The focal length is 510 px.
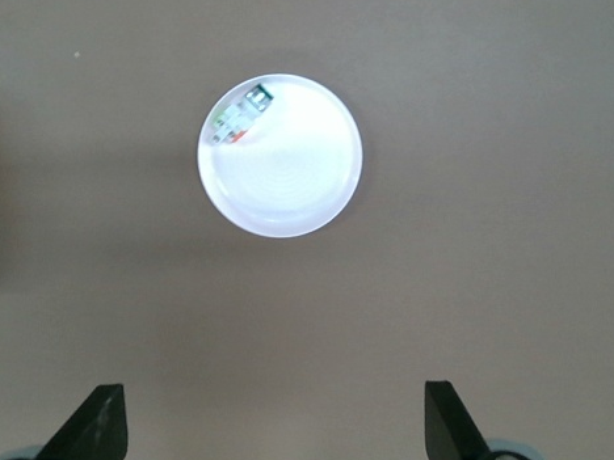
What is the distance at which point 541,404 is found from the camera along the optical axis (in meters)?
0.658

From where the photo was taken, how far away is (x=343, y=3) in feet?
1.785

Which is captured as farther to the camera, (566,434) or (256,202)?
(566,434)

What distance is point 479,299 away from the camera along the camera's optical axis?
624 millimetres

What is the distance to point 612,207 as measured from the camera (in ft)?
1.944

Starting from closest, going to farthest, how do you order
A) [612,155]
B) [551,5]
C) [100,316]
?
[551,5], [612,155], [100,316]

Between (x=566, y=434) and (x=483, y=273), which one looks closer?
(x=483, y=273)

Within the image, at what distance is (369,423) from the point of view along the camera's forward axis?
67.0cm

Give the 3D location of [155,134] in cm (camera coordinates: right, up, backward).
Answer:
(-17.6, 11.1, -58.4)

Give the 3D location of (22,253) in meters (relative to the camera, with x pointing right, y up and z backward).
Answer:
(-0.349, -0.029, -0.623)

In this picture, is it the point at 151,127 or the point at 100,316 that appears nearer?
the point at 151,127

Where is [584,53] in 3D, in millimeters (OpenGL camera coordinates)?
(308, 197, -551)

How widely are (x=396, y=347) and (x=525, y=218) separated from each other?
0.222 metres

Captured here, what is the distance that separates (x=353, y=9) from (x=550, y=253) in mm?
368

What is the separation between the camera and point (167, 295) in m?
0.632

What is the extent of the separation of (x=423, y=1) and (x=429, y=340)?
0.400m

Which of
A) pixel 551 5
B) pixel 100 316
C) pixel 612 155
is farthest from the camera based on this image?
pixel 100 316

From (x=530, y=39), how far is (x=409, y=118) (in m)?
0.156

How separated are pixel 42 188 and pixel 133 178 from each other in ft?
0.364

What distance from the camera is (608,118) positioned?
568 mm

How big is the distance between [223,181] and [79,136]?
0.579 ft

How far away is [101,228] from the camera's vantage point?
0.613 m

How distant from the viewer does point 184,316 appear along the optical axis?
63.8cm
